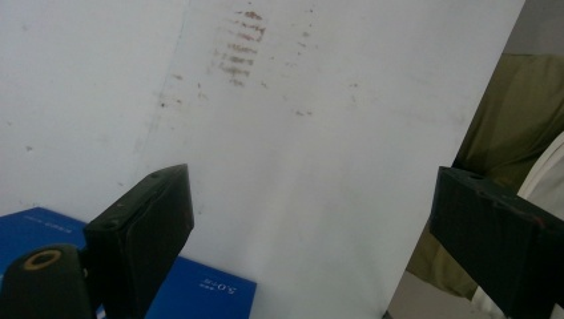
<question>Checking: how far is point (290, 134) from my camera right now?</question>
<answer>289 mm</answer>
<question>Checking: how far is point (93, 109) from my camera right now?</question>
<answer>290 mm</answer>
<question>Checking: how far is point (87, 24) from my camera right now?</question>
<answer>282 mm</answer>
